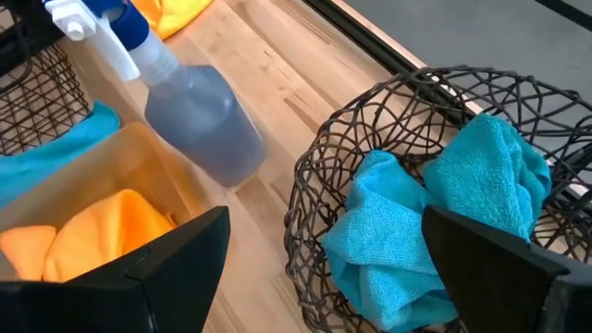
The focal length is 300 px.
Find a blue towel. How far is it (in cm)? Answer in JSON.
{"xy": [487, 176], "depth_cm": 26.2}
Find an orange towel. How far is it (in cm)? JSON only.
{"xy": [120, 223], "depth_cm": 35.7}
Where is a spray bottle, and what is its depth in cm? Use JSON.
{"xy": [196, 116], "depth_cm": 29.1}
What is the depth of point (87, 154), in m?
0.376
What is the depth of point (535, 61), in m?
1.374
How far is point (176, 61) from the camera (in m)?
0.269
